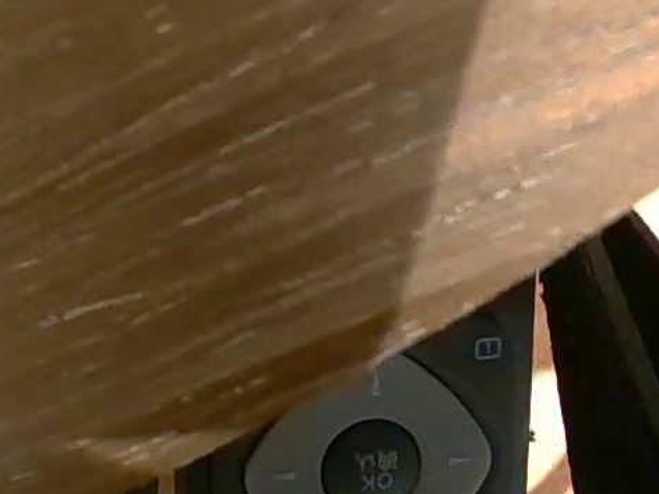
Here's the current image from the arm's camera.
**Point to the dark remote control.**
(369, 482)

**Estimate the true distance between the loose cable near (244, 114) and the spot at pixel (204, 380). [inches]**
There isn't a loose cable in this view.

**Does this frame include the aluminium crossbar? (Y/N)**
N

